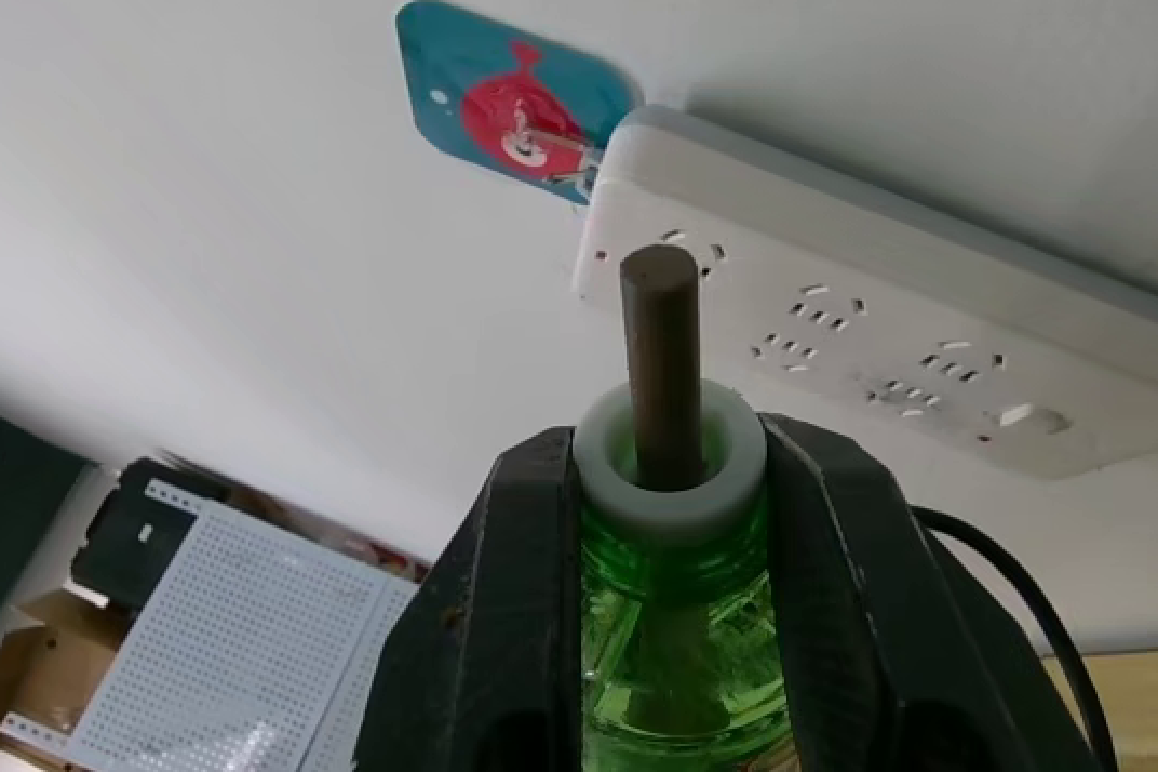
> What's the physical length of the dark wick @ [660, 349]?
2.5 centimetres
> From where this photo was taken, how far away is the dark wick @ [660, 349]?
8.0 centimetres
